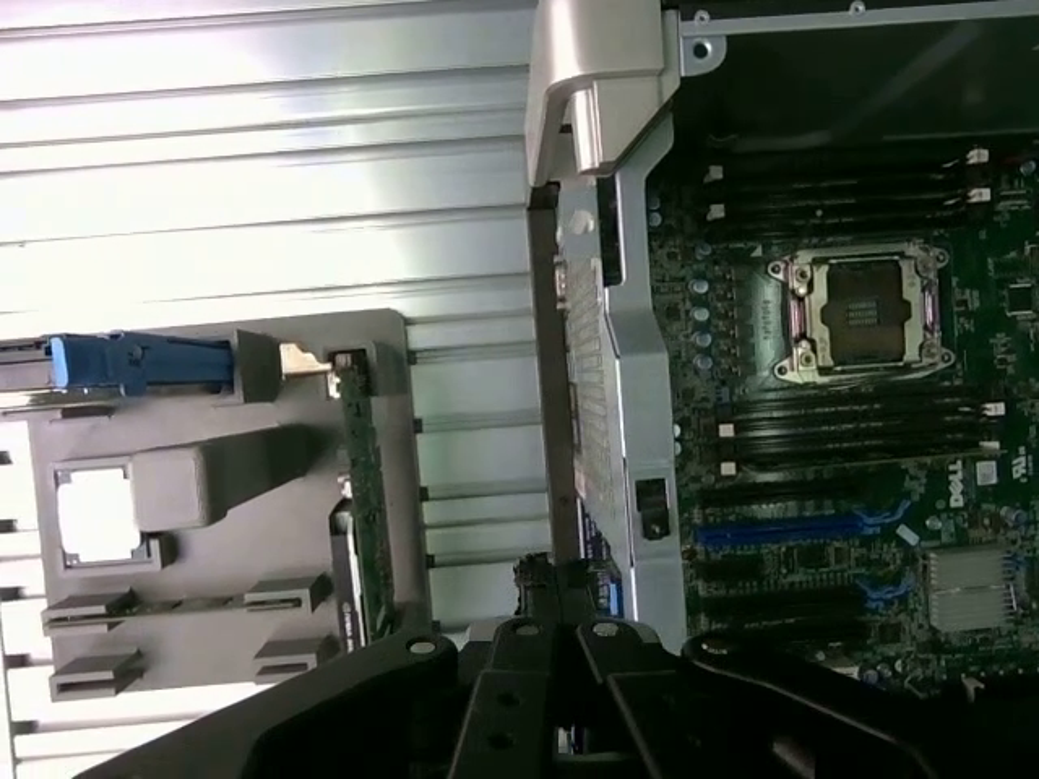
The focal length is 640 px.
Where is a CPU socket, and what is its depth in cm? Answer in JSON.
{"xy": [864, 320], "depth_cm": 35.1}
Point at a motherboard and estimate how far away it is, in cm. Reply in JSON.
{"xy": [846, 292], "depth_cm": 35.0}
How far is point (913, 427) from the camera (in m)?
0.35
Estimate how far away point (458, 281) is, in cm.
36.7
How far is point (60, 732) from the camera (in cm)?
37.6
